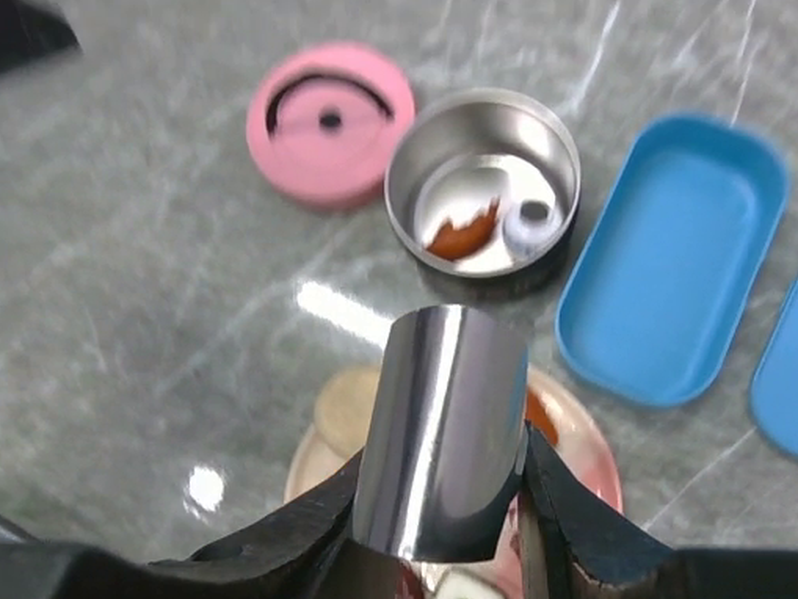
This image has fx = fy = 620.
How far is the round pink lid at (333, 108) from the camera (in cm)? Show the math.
Actual size ≈ 12.5 cm
Edges: (290, 195), (365, 45)
Size in the image = sqrt((365 - 290)^2 + (195 - 45)^2) = 168 px
Distance = focal length * actual size / size in the image = 620 * 12.5 / 168 = 46.1 cm
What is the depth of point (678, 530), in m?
0.381
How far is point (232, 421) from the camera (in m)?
0.414
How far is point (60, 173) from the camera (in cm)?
46.2
